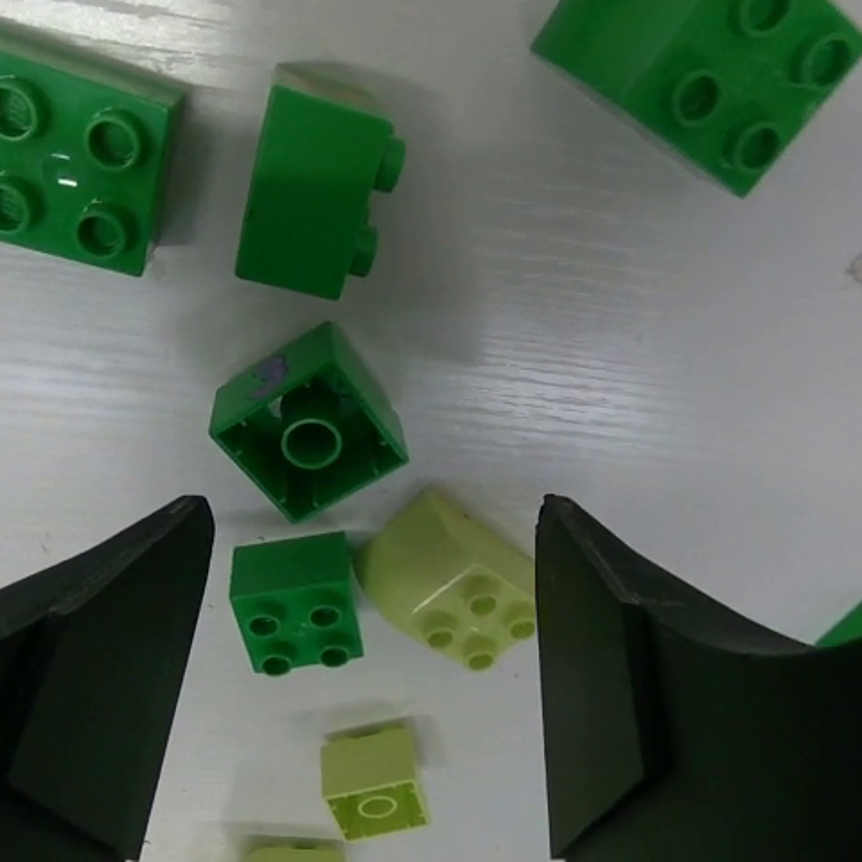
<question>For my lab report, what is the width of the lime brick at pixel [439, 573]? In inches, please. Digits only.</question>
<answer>1.4</answer>
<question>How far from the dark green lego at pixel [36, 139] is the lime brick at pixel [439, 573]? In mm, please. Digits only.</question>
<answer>132</answer>
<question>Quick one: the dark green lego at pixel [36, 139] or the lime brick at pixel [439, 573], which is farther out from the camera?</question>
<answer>lime brick</answer>
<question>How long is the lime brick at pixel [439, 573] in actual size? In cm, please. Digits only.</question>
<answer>5.1</answer>
